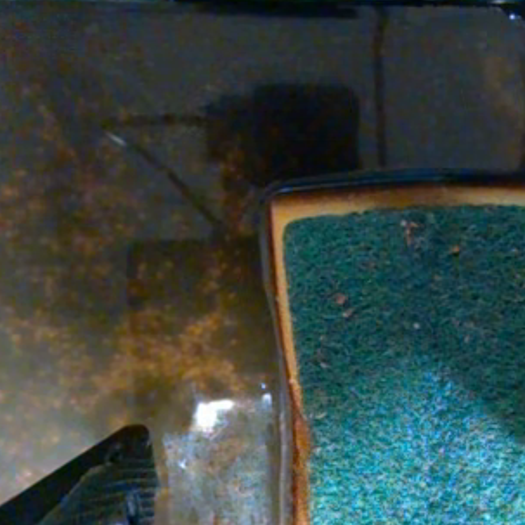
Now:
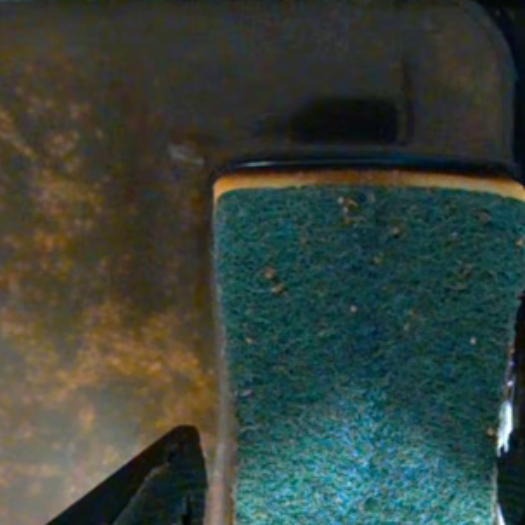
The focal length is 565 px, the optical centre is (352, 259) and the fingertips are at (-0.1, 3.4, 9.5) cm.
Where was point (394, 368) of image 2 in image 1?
[454, 378]
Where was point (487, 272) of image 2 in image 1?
out of view
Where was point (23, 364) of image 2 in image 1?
[56, 368]
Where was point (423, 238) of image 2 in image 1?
[483, 254]
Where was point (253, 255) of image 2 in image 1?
[325, 283]
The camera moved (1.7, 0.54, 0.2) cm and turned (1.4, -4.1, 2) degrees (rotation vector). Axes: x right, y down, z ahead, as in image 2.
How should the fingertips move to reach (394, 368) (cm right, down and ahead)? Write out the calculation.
Match in image 1: (454, 378)
Lens distortion: small
Without the rotation = (454, 378) rotated by (-1.4, 4.1, -2) degrees = (501, 390)
Shift in x = 501 - 394 = 107 px
Pixels from centre = 501 - 352 = 149 px
Depth = (focal length * move right - pixels from centre * move ahead) / shift = (565 * 1.7 - 149 * 0.2) / 107 = (960.5 - 29.8) / 107 = 930.7 / 107 = 8.7 cm
Right of the camera = (x - centre x) * depth / focal length = (394 - 352) * 8.7 / 565 = 0.6 cm
Down from the camera = (y - centre y) * depth / focal length = (368 - 259) * 8.7 / 565 = 1.7 cm
Offset = (right, down, depth) - fingertips = (0.6, 1.7, 8.7) - (-0.1, 3.4, 9.5) = (0.7, -1.7, -0.8) cm
If I closed now, would that point be between the fingertips? no
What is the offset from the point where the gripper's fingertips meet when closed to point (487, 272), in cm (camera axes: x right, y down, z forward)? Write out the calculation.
Match in image 1: out of view, so can't triangulate
Estimated depth: about 8.8 cm
Right of the camera = (x - centre x) * depth / focal length = (487 - 352) * 8.8 / 565 = 2.1 cm
Down from the camera = (y - centre y) * depth / focal length = (272 - 259) * 8.8 / 565 = 0.2 cm
Offset = (right, down, depth) - fingertips = (2.1, 0.2, 8.8) - (-0.1, 3.4, 9.5) = (2.2, -3.2, -0.7) cm
If I closed now, would that point be between the fingertips? no
